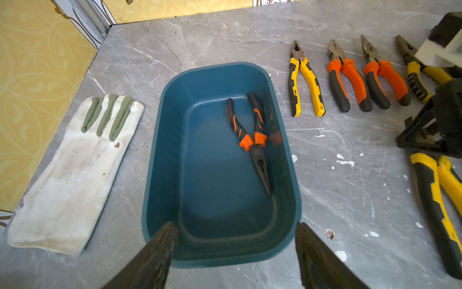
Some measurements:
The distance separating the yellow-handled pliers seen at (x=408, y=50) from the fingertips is 0.44 m.
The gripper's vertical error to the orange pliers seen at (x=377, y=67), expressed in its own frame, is 0.07 m up.
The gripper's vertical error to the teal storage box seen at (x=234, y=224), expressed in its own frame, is 0.10 m down.
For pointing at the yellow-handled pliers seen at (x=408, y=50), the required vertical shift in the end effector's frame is up.
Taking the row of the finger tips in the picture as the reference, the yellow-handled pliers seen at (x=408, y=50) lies above it.
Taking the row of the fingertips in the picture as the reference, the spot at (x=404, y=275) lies below it.
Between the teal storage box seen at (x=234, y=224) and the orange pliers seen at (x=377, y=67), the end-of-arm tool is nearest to the teal storage box.
